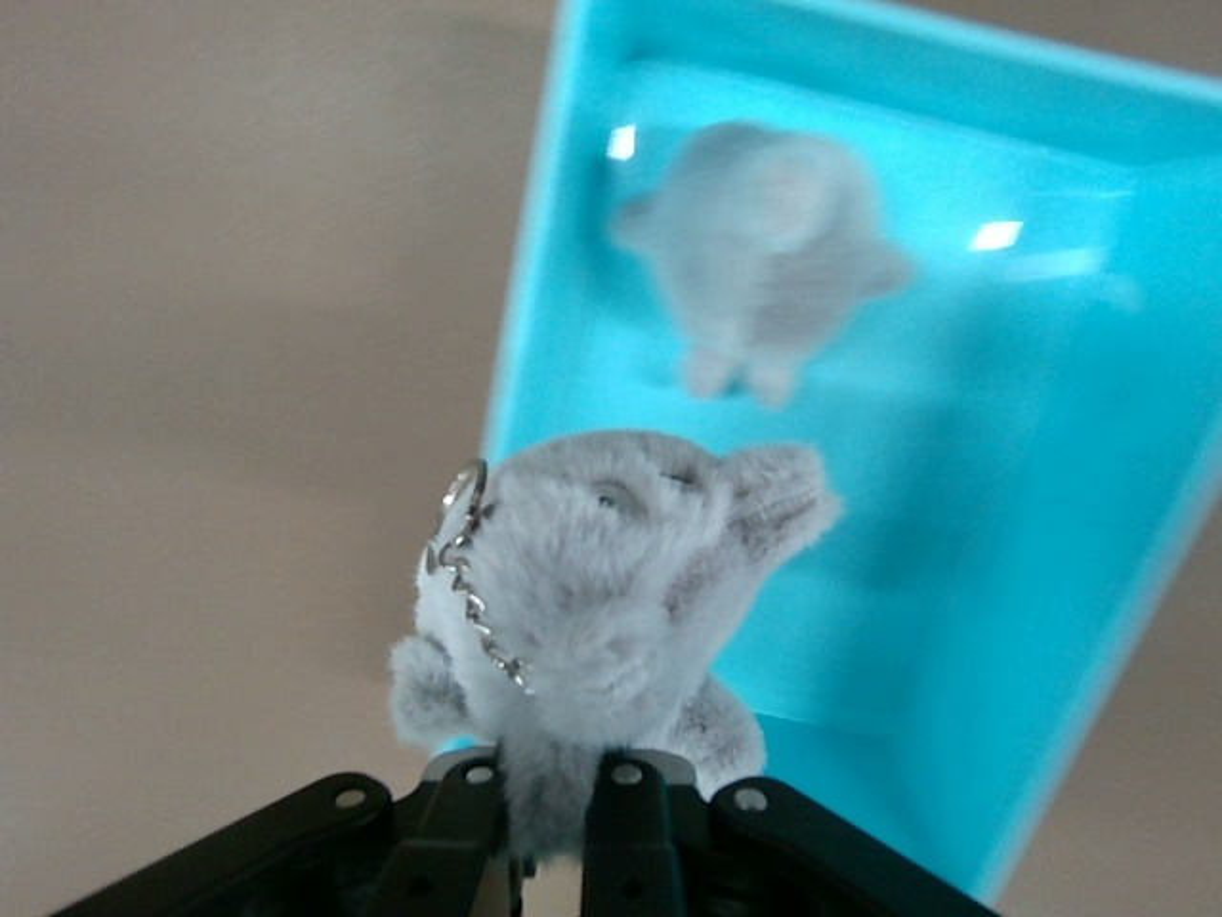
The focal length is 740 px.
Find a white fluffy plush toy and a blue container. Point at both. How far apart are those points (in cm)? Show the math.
White fluffy plush toy: at (587, 577), depth ~ 13.7 cm
Blue container: at (1012, 415), depth ~ 34.7 cm
Difference across the image ~ 19.7 cm
Depth difference = 34.7 - 13.7 = 21.0 cm
Distance = sqrt(difference across the image**2 + depth difference**2) = sqrt(19.7**2 + 21.0**2) = 28.8 cm
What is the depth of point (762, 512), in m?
0.16
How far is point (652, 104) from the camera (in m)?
0.31
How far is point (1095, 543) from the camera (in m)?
0.29
